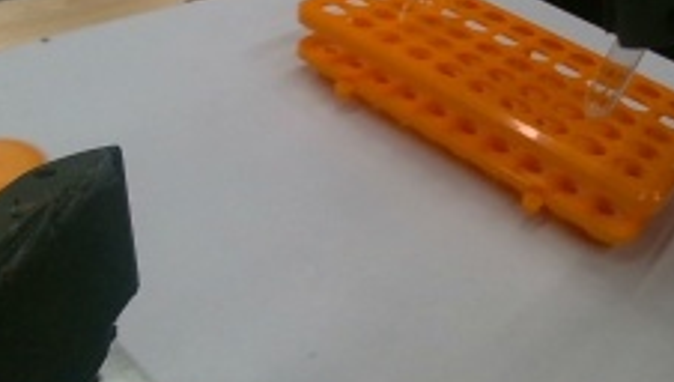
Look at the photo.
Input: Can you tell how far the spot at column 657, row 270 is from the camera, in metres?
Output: 0.333 metres, roughly.
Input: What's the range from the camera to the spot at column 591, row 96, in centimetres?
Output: Depth: 35.6 centimetres.
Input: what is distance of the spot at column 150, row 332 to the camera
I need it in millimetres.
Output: Approximately 268 millimetres.
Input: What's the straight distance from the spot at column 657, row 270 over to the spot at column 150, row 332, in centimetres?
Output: Estimated: 25.2 centimetres.
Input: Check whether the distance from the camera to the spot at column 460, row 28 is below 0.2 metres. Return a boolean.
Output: False
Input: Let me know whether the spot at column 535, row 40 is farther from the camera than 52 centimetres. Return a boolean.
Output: False
